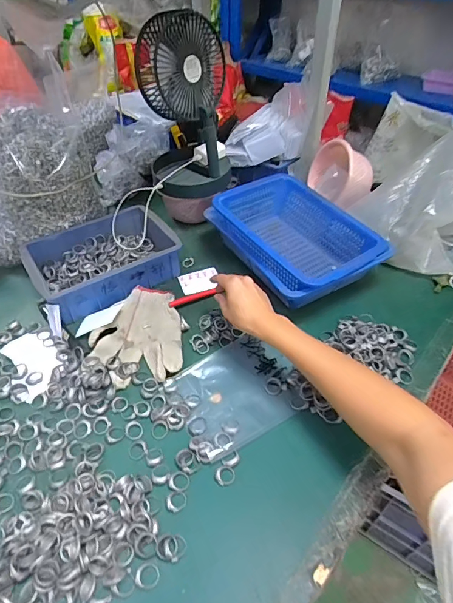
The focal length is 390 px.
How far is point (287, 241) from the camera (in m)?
0.632
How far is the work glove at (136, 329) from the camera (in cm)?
60.2
